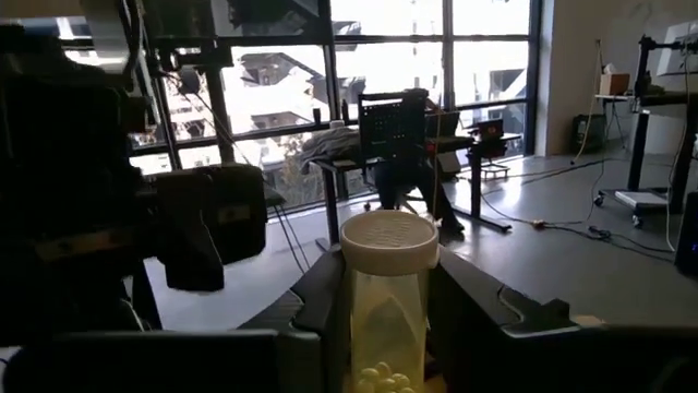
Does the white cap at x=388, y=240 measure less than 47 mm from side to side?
yes

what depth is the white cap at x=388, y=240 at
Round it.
0.09 m, roughly.

